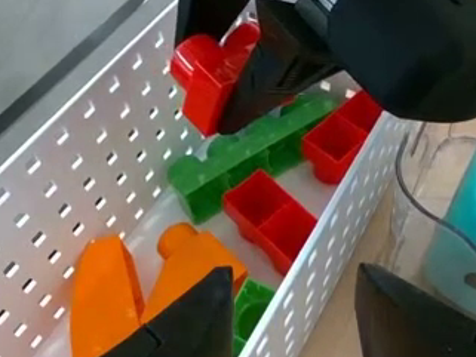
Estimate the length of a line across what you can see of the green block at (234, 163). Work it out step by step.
Actual size ≈ 12.8 cm
Opposite edges: (179, 196), (335, 103)
Size in pixels = √((335 - 179)² + (196 - 103)²) = 182 px
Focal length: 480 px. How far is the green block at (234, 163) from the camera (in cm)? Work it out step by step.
Distance from the camera = focal length × actual size / size in pixels = 480 × 12.8 / 182 = 33.8 cm
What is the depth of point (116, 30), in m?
1.826
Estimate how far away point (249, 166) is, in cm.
32.2
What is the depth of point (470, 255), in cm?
23.7
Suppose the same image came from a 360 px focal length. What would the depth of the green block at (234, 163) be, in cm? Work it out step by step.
Distance from the camera = focal length × actual size / size in pixels = 360 × 12.8 / 182 = 25.3 cm
